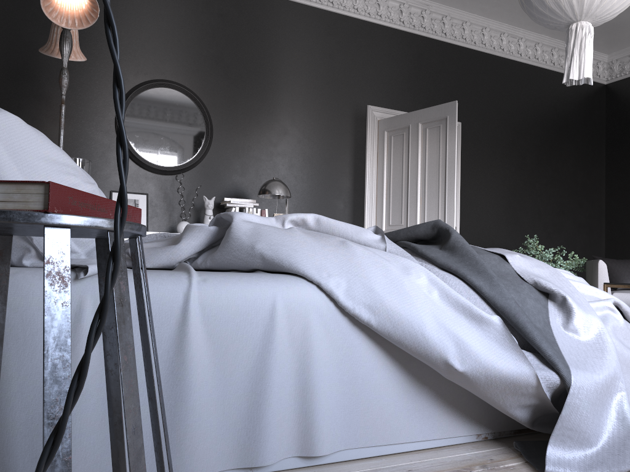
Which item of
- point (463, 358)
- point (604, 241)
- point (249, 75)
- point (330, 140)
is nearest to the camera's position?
point (463, 358)

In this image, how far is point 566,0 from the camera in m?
3.37

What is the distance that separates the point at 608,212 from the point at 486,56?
3.04 m

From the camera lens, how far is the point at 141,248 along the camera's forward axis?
0.97 m

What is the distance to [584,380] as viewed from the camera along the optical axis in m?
1.68

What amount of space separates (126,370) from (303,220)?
51.3 inches

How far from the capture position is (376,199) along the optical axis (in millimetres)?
6338

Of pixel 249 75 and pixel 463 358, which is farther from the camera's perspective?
pixel 249 75

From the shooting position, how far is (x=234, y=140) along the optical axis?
5.60 m

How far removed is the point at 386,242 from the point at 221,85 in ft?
13.4

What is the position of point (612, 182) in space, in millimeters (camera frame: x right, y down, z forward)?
(4394, -956, 8057)

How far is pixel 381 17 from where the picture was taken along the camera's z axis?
252 inches

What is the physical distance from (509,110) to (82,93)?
17.4 feet

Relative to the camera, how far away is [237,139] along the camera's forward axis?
5613 mm

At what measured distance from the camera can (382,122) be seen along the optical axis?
20.8 feet

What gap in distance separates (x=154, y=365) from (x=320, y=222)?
88 cm

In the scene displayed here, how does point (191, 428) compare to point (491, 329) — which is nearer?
point (191, 428)

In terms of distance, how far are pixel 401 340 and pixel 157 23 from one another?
4711mm

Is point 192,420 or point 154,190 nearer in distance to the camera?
point 192,420

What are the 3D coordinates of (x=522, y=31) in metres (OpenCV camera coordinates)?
(2.79, -2.90, 7.33)

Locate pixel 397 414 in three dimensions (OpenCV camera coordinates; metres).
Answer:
(0.27, 0.55, 1.79)

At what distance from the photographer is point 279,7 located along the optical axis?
5862 mm

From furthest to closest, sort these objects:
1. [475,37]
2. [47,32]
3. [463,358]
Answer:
[475,37] > [47,32] > [463,358]
